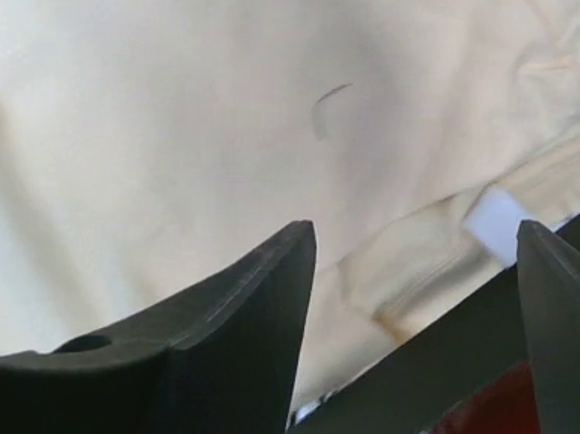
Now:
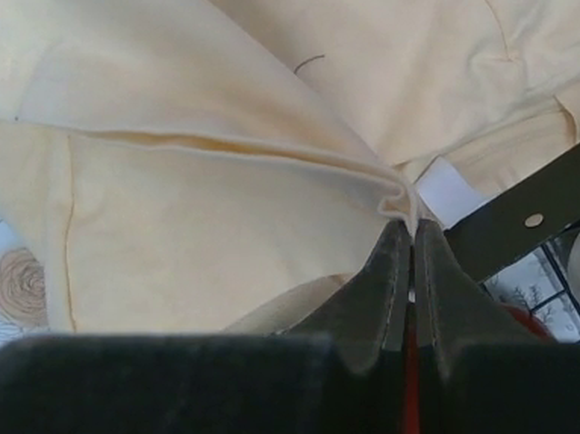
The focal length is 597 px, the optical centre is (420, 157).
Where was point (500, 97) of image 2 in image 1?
[556, 110]
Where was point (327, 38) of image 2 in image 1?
[348, 65]
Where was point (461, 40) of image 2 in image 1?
[503, 49]
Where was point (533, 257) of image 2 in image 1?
out of view
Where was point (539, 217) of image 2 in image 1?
out of view
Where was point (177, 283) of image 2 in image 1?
hidden
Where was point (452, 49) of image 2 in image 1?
[493, 61]
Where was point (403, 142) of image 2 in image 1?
[447, 174]
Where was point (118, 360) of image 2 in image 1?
on the gripper
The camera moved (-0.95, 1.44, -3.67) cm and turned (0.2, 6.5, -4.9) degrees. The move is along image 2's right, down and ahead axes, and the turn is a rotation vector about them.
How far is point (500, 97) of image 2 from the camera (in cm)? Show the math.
Match in image 1: (556, 110)
Lens distortion: small
With the camera's turn undone = (556, 110) rotated by (-0.2, -6.5, 4.9) degrees = (490, 122)
Disparity in y = 122 − 97 = 25 px
Pixels from centre = 122 − 157 = -35 px
Depth = (focal length × move down − pixels from centre × move ahead) ÷ disparity = (597 × 1.44 − (-35) × (-3.67)) ÷ 25 = (859.68 − 128.45) ÷ 25 = 731.23 ÷ 25 = 29.2 cm
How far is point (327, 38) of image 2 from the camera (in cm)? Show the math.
Match in image 1: (348, 65)
Lens distortion: small
With the camera's turn undone = (348, 65) rotated by (-0.2, -6.5, 4.9) degrees = (286, 56)
Disparity in x = 286 − 327 = -41 px
Pixels from centre = 286 − 420 = -134 px
Depth = (focal length × move right − pixels from centre × move ahead) ÷ disparity = (597 × (-0.95) − (-134) × (-3.67)) ÷ (-41) = (-567.15 − 491.78) ÷ (-41) = -1058.93 ÷ (-41) = 25.8 cm
